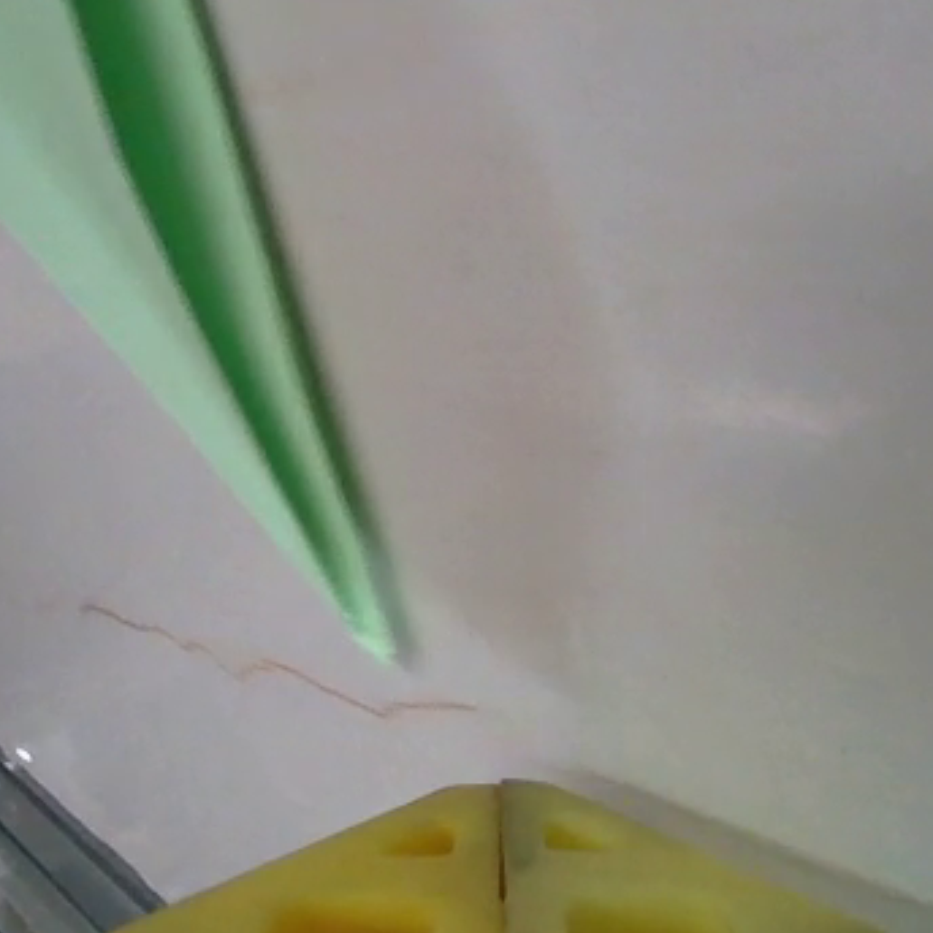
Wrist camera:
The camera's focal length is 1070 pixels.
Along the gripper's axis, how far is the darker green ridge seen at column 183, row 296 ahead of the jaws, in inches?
1.7 inches
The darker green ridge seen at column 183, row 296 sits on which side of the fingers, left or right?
left
